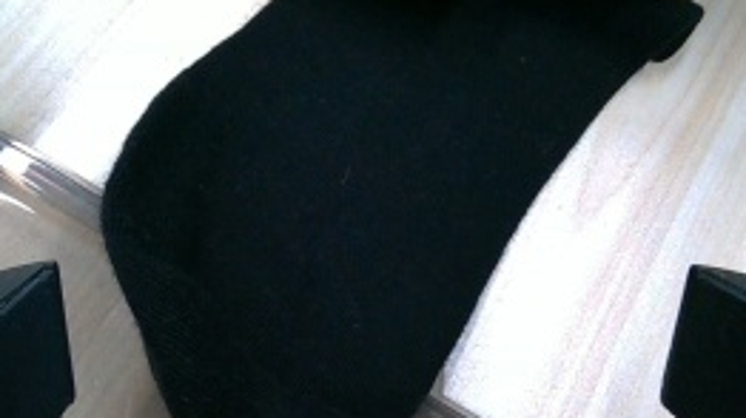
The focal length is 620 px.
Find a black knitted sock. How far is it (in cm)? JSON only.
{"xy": [340, 160], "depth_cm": 14.5}
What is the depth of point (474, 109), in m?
0.155
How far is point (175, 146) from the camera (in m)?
0.136
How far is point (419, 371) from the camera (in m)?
0.136
